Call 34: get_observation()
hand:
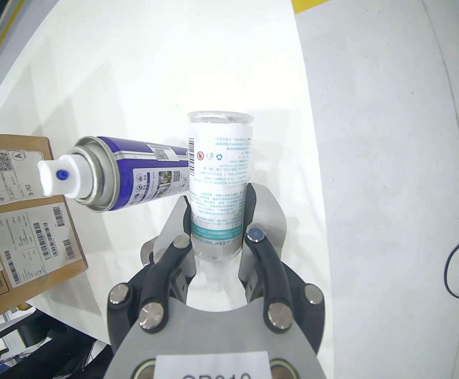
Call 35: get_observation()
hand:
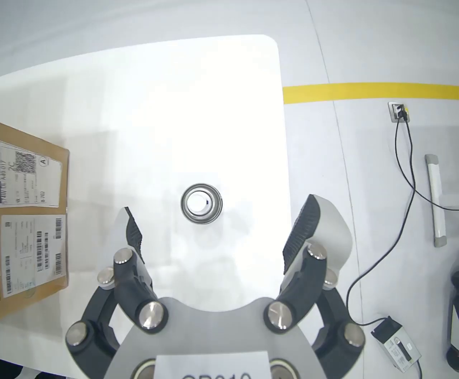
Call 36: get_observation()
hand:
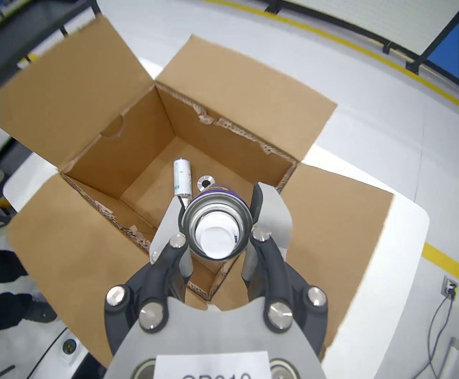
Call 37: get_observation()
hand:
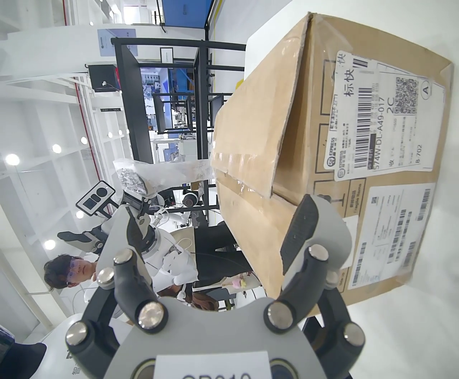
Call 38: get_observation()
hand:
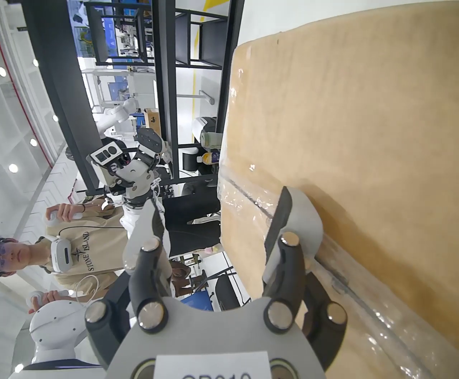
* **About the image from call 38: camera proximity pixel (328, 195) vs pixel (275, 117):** pixel (328, 195)
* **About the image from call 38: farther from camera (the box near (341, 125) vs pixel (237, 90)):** pixel (237, 90)
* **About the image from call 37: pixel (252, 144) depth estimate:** 162 mm
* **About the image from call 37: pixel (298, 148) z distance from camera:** 121 mm
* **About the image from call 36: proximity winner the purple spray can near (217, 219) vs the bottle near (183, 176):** the purple spray can
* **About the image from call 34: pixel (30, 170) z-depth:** 237 mm
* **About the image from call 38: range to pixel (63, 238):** 752 mm
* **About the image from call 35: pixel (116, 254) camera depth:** 79 mm
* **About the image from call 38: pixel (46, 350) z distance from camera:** 300 mm
